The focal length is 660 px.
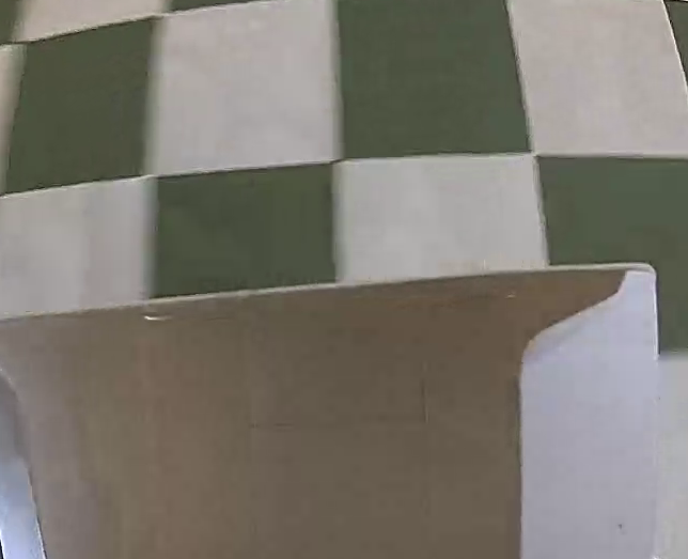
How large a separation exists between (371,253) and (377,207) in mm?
18

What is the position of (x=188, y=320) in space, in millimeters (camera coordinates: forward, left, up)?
(78, 19, -5)

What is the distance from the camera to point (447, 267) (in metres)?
0.241

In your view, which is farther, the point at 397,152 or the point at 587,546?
the point at 397,152

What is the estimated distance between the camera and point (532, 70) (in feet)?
0.843

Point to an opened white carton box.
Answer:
(315,502)

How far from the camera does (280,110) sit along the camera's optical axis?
0.260m

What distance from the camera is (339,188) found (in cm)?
25.1

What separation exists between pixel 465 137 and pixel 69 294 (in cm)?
16.8

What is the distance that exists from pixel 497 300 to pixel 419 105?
0.194 meters

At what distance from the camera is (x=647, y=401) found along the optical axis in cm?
7.6

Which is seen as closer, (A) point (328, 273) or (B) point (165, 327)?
(B) point (165, 327)

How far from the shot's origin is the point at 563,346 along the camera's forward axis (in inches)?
3.00

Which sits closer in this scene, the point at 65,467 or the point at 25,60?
the point at 65,467

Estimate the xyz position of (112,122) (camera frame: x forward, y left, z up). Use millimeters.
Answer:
(265, 98, 68)

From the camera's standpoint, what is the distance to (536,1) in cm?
26.4

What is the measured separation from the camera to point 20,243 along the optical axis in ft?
0.839
